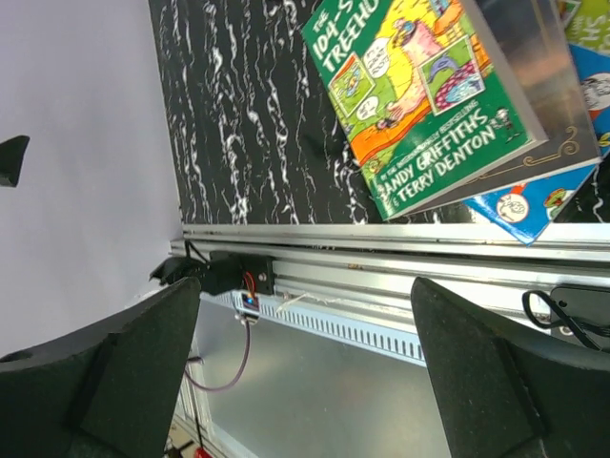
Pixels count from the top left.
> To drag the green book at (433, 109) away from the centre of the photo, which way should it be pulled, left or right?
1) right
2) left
1
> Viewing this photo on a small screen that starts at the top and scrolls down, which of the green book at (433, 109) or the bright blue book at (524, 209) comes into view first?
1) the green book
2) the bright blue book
1
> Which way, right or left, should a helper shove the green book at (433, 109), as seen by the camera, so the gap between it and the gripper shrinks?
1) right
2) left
2
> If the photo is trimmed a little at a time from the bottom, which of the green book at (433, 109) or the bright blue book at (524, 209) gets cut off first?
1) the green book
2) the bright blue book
2
